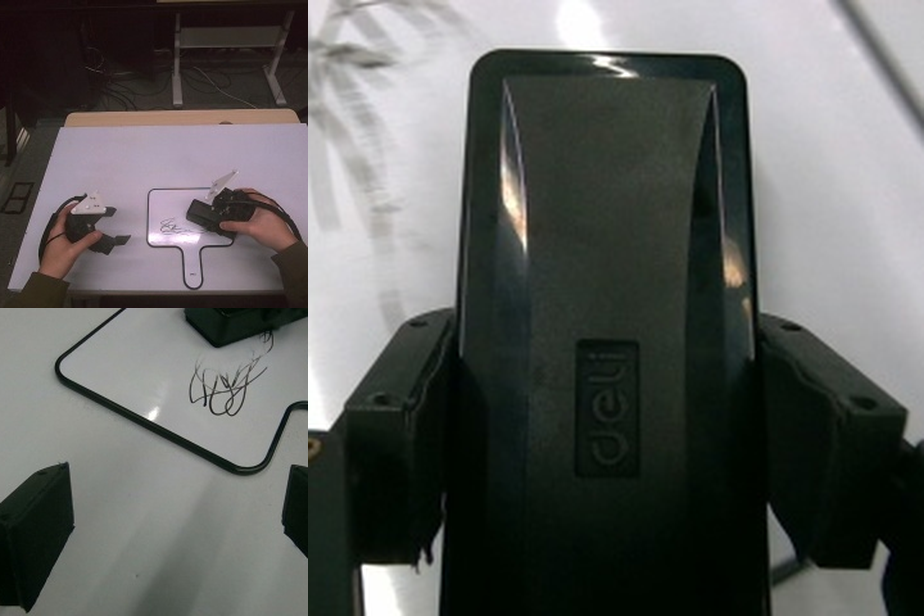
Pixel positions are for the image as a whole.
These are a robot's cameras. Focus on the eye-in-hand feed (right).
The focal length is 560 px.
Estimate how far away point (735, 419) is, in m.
0.076
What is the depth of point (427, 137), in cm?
12.5
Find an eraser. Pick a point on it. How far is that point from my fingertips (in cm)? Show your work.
Where the fingertips would meet: at (585, 340), depth ~ 11.2 cm
Eraser: at (601, 334), depth ~ 7.6 cm
Ahead = object depth - fingertip depth = 7.6 - 11.2 = -3.6 cm
Right of the fingertips ~ 0.0 cm
Down from the fingertips ~ -0.3 cm
Straight-line distance = sqrt(ahead**2 + right**2 + down**2) = sqrt((-3.6)**2 + 0.0**2 + (-0.3)**2) = 3.6 cm
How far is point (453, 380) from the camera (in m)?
0.078
